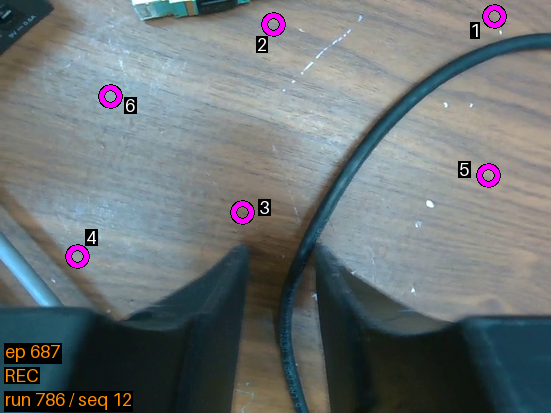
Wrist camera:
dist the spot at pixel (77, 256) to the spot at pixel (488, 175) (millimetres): 189
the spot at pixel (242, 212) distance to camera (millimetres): 149
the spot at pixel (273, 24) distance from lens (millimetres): 136
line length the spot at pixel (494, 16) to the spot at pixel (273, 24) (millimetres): 95
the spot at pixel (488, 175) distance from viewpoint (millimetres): 155
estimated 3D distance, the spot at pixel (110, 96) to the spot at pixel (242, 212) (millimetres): 71
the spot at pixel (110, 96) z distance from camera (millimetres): 136
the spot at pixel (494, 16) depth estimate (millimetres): 143
